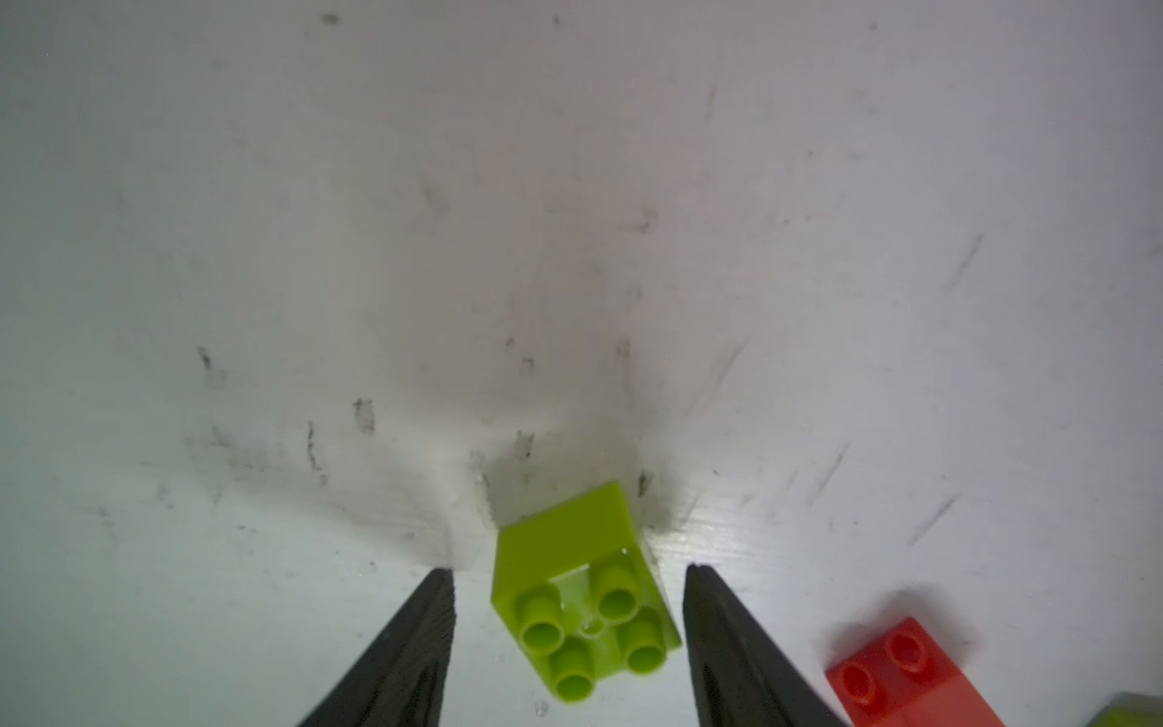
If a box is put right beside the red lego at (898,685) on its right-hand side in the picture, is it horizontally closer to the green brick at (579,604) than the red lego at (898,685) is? no
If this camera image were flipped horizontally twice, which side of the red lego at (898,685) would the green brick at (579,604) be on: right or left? left
